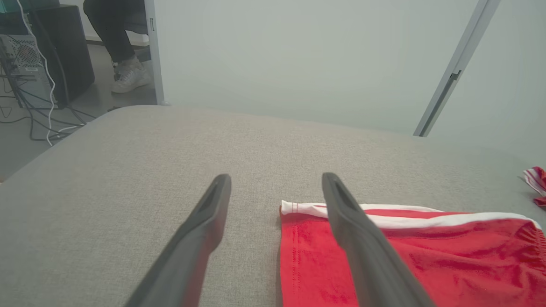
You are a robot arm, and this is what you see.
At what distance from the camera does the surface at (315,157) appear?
38.9 centimetres.

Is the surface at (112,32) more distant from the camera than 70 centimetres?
yep

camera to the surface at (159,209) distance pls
The surface at (159,209) sits about 26.4 centimetres away.

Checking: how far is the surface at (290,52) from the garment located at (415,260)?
Somewhere around 69.9 centimetres.

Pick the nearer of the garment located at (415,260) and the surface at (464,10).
The garment located at (415,260).

